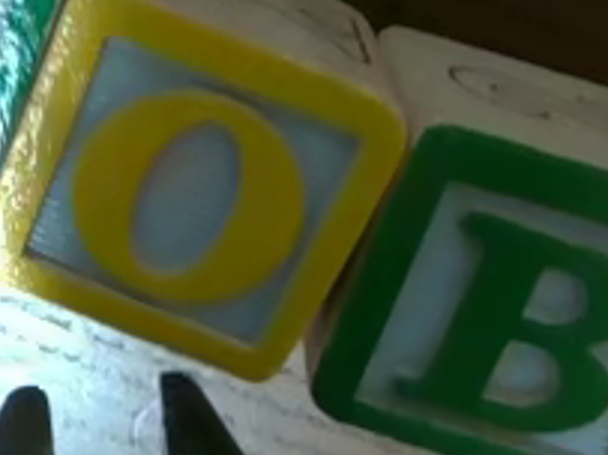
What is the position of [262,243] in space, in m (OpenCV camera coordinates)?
(-0.004, 0.001, 0.085)

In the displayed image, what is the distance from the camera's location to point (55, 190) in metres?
0.08

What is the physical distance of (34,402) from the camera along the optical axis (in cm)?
8.7

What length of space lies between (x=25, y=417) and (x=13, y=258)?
0.01 metres

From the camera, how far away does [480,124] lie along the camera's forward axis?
8.4 cm

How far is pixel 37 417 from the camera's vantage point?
8.4 cm

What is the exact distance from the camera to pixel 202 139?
8.0cm

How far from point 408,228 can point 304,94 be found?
0.01 metres

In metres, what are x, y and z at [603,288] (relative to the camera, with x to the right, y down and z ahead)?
(0.024, 0.005, 0.088)

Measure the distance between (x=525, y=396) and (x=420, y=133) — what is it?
0.03 m

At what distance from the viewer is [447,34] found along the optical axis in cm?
10.9

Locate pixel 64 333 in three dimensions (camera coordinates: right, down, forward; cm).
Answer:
(-3.1, 1.4, 12.4)

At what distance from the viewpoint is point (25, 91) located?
0.08 meters

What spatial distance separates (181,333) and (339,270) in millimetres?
15

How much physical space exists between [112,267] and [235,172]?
14 millimetres

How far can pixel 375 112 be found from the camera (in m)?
0.08

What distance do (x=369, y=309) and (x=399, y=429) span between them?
13 mm

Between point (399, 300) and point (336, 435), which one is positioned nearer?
point (399, 300)

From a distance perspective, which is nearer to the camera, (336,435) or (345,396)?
(345,396)

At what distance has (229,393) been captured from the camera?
129 mm
